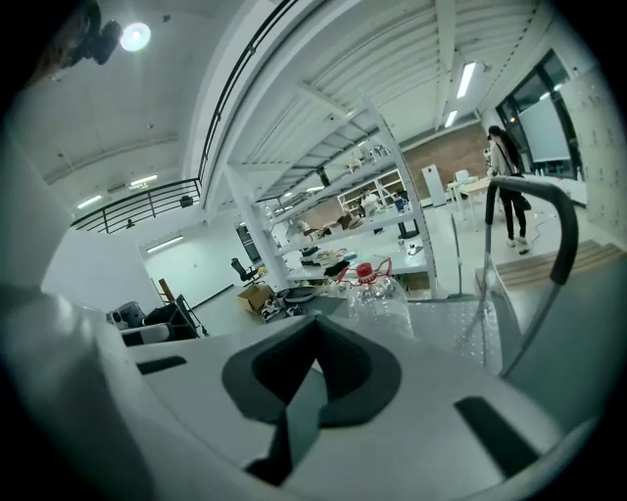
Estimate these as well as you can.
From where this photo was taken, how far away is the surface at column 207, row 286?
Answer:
Around 4387 mm.
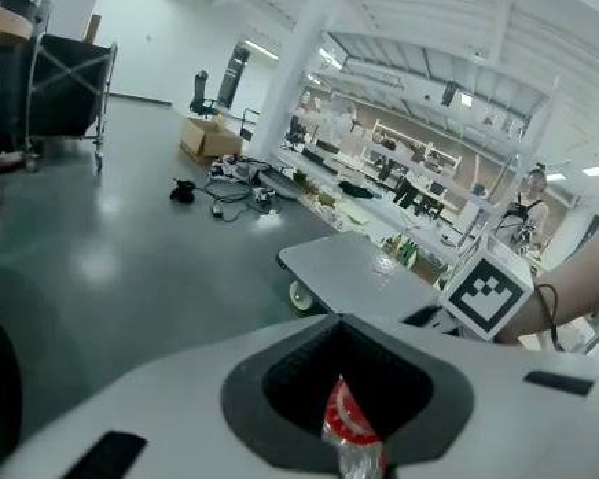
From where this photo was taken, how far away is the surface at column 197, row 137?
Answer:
Around 1679 mm.
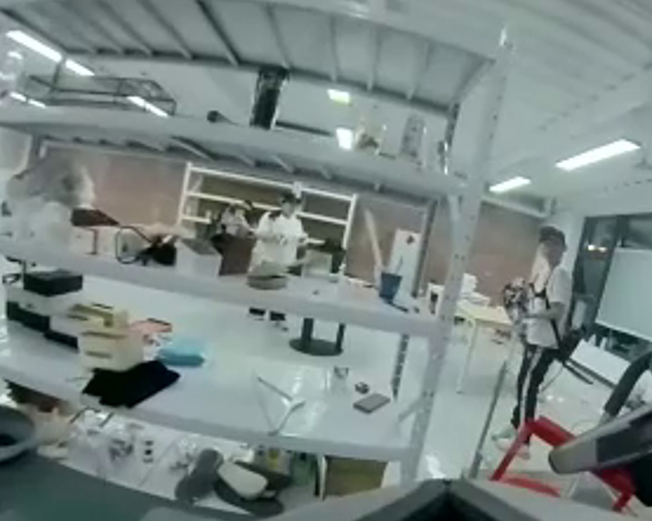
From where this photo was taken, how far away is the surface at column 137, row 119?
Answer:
Around 993 mm.
